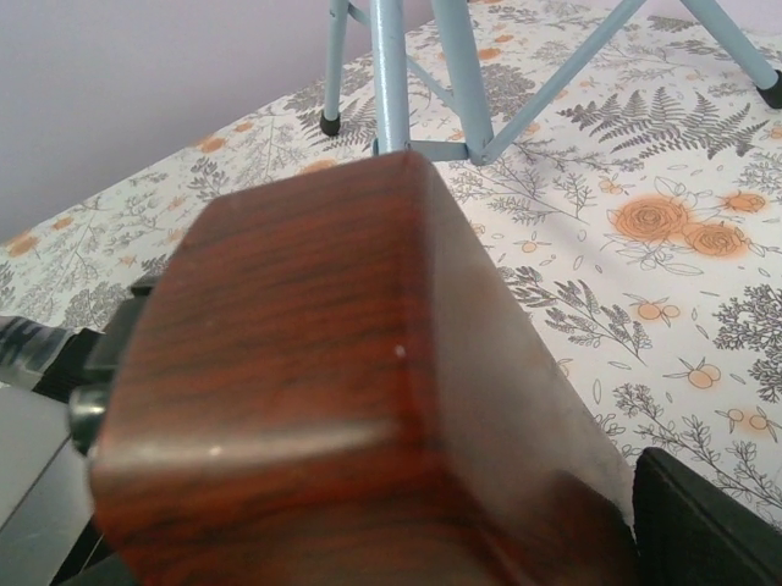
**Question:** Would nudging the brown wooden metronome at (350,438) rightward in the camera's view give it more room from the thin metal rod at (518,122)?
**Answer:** no

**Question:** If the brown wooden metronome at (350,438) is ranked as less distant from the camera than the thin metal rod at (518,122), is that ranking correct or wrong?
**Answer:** correct

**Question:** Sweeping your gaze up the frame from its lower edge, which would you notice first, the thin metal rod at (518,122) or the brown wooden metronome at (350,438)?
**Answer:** the brown wooden metronome

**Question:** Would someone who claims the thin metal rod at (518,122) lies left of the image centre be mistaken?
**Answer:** yes

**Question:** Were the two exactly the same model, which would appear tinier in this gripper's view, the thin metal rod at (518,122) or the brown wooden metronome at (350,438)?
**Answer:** the thin metal rod

